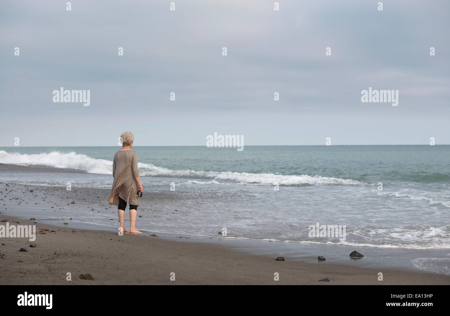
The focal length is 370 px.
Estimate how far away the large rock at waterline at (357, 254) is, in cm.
654.7
